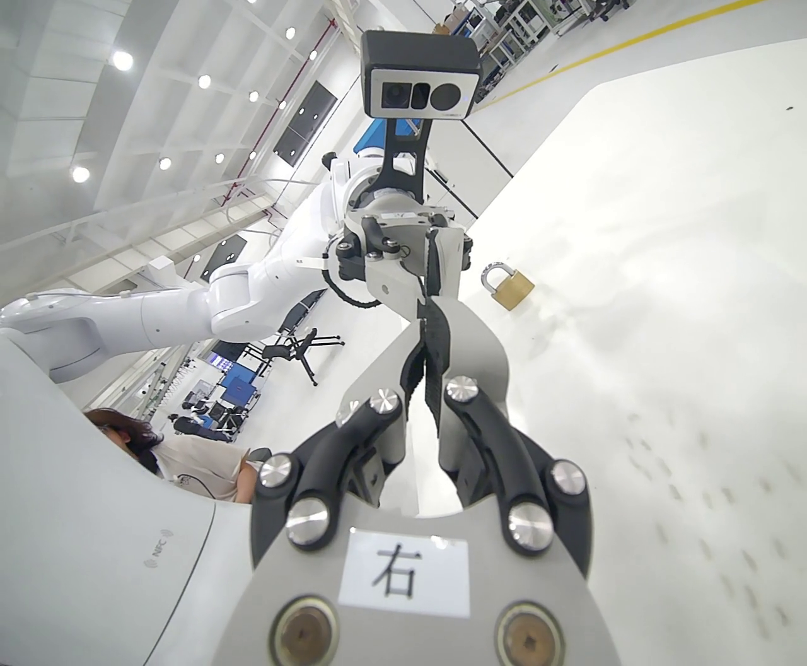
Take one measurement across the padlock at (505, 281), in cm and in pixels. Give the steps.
Physical span ≈ 4.2 cm
Opposite edges: (491, 296), (517, 270)
Span in pixels = sqrt((517 - 491)^2 + (296 - 270)^2) = 37 px
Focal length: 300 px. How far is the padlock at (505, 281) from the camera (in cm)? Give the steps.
Depth = focal length * physical span / span in pixels = 300 * 4.2 / 37 = 34.1 cm
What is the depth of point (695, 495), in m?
0.148
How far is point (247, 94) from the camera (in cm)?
496.2
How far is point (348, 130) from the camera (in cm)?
554.4
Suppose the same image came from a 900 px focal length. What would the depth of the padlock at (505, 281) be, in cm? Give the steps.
Depth = focal length * physical span / span in pixels = 900 * 4.2 / 37 = 102.2 cm
